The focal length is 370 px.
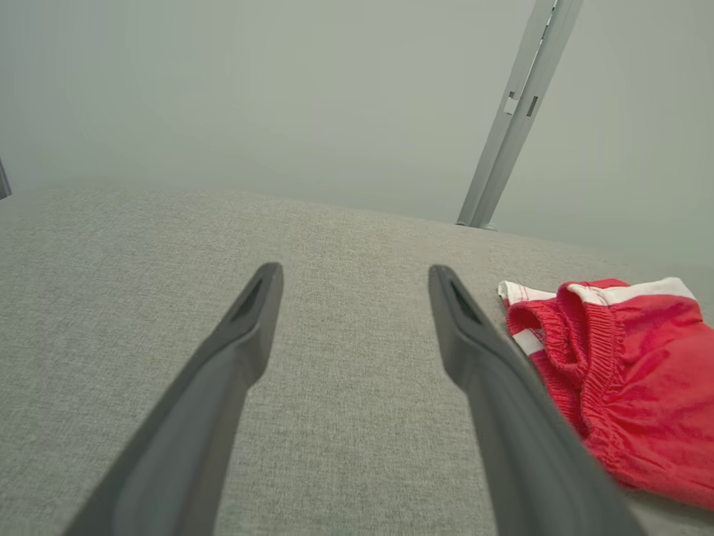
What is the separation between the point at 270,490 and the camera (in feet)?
0.56

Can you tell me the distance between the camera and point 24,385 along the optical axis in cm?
18.3

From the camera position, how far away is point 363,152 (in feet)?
2.29

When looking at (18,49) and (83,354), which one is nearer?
(83,354)

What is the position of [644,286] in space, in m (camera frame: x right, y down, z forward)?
(0.214, 0.013, 0.273)

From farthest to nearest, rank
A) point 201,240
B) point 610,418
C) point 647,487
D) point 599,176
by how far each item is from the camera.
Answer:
point 599,176, point 201,240, point 610,418, point 647,487

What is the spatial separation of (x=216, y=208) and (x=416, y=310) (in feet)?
0.78

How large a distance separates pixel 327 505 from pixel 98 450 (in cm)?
11.4

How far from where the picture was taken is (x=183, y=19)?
22.31 inches

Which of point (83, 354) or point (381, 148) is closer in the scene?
point (83, 354)

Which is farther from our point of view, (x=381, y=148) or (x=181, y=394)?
(x=381, y=148)

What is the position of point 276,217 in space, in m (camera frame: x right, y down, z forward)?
(-0.086, -0.055, 0.383)

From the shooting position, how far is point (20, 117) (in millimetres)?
651

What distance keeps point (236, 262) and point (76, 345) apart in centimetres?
12.6

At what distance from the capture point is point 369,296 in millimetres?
292

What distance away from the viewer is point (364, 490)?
17.8 cm

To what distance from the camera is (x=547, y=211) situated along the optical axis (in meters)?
0.77

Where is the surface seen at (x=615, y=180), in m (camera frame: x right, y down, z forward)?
(0.520, -0.177, 0.731)

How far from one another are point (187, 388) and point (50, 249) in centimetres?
30.6

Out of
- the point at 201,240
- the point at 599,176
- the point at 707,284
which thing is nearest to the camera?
the point at 201,240

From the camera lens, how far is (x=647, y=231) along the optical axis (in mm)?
793

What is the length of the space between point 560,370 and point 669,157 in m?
0.73

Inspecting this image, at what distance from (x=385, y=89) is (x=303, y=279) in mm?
481
